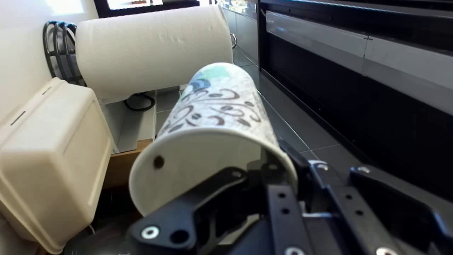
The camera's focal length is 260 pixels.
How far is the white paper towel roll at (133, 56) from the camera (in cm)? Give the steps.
Physical size ≈ 27.7 cm
Opposite edges: (77, 64), (231, 44)
Size in pixels = sqrt((231 - 77)^2 + (64 - 44)^2) = 155 px
Depth = focal length * physical size / size in pixels = 260 * 27.7 / 155 = 46.5 cm
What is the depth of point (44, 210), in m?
0.278
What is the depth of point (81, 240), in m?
0.359
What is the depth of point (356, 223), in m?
0.081
